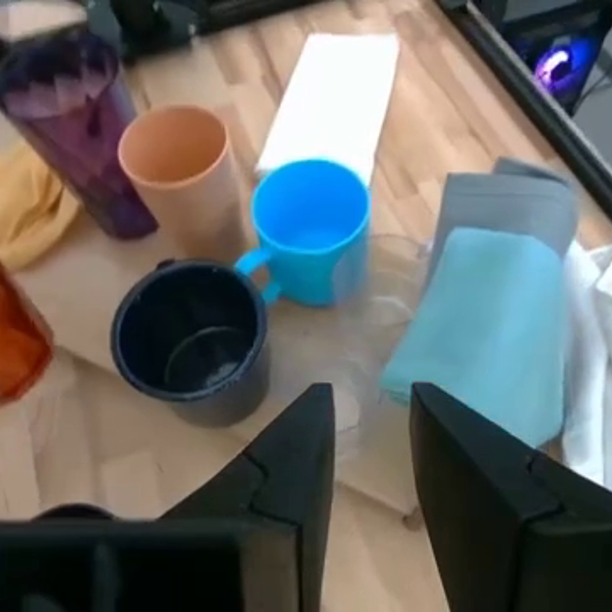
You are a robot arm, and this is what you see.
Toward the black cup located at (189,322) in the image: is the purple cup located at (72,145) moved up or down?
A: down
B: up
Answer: A
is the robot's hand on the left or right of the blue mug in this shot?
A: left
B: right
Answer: B
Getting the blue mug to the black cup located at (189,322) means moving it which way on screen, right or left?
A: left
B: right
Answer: A
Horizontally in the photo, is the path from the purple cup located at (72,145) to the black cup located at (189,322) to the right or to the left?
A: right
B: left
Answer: A
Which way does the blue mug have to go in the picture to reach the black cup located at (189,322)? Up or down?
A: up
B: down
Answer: B
